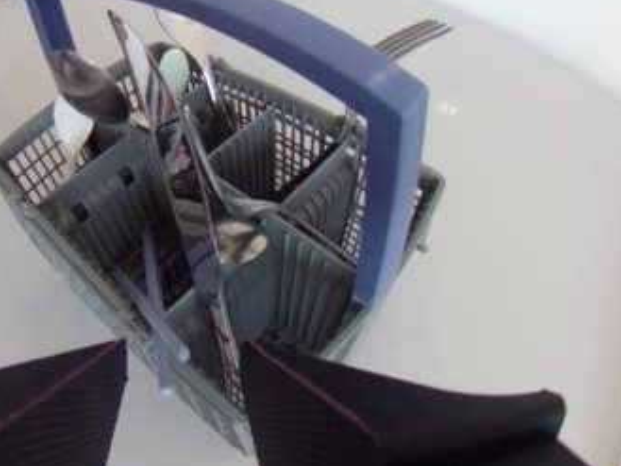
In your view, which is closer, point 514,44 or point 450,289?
point 450,289

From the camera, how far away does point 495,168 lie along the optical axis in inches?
15.30

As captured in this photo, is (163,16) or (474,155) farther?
(474,155)

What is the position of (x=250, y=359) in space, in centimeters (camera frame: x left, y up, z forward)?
(1.3, -2.9, 9.5)

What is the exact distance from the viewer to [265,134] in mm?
249

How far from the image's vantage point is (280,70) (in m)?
0.453

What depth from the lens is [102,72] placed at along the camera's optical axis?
0.173 metres

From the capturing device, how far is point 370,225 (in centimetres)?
13.3

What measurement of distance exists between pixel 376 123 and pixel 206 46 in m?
0.452

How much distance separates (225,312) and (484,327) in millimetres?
207

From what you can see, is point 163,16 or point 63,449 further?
point 163,16

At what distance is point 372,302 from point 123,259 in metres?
0.180

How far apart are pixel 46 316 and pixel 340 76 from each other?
0.279 m

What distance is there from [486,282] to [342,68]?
0.263m

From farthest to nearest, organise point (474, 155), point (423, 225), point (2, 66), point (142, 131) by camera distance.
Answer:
point (2, 66) → point (474, 155) → point (142, 131) → point (423, 225)

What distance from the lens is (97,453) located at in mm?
74

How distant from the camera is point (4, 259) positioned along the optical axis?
29.1 centimetres

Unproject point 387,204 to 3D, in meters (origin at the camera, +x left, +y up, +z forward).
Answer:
(-0.022, 0.008, 0.122)

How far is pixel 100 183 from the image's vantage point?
0.224 metres

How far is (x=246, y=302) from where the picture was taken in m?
0.213

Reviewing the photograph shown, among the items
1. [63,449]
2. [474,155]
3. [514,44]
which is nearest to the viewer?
[63,449]

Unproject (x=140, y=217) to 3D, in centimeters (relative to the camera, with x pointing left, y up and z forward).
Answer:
(10.8, 1.0, 25.9)

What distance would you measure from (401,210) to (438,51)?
0.460m
